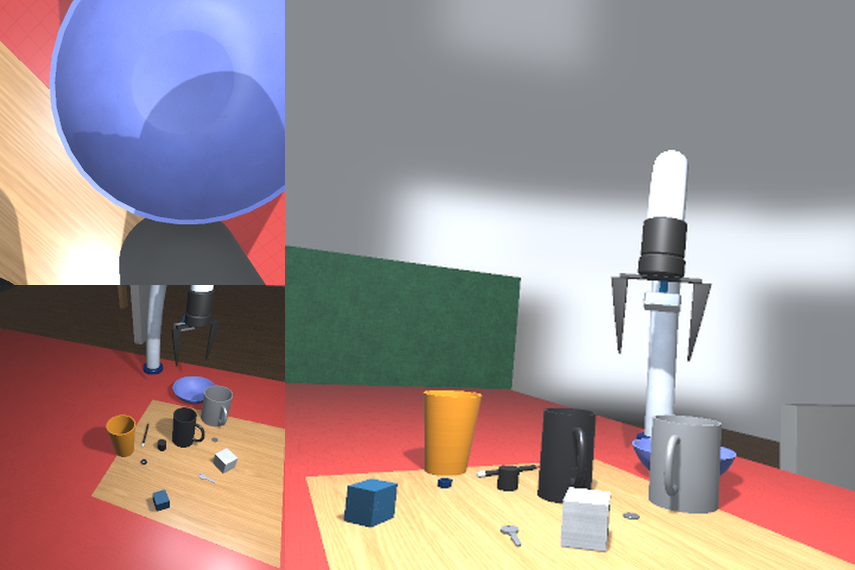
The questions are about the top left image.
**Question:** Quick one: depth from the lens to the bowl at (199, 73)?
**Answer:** 25.6 cm.

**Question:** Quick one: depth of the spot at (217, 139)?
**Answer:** 26.5 cm.

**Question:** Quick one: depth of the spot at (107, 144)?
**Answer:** 24.7 cm.

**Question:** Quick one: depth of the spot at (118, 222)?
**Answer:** 28.0 cm.

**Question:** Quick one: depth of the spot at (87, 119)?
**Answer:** 23.8 cm.

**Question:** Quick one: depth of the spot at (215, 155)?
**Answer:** 26.2 cm.

